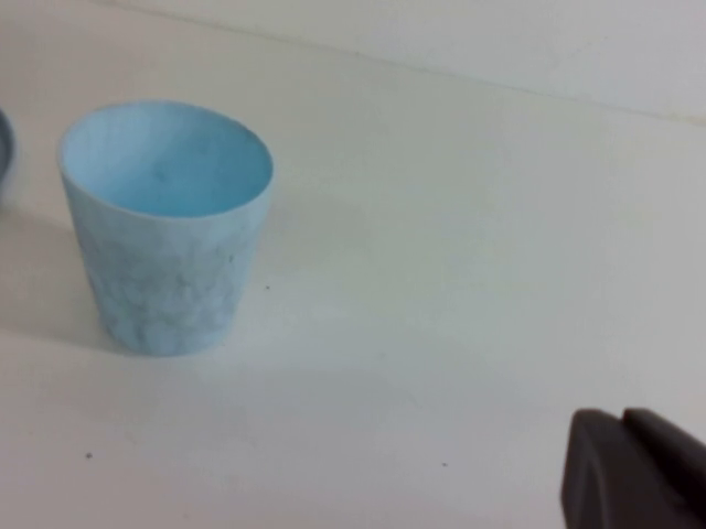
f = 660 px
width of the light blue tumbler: 7.1 cm.
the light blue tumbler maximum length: 10.5 cm.
